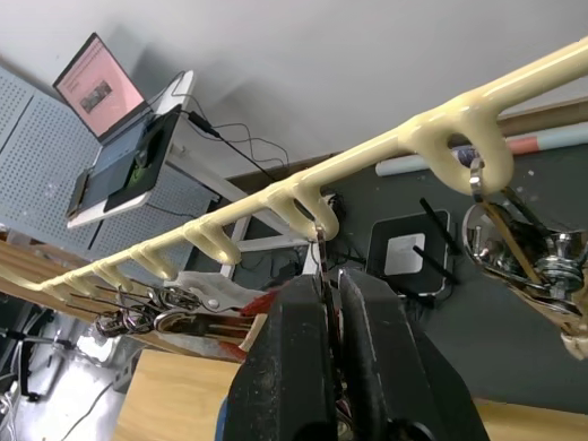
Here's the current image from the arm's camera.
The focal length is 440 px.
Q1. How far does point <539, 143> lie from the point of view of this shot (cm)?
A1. 105 cm.

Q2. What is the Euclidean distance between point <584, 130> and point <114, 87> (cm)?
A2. 120 cm.

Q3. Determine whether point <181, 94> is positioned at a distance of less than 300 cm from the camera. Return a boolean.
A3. True

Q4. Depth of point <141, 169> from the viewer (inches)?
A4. 43 in.

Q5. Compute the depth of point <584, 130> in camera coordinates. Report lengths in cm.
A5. 99 cm.

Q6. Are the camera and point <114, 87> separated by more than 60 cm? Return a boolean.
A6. True

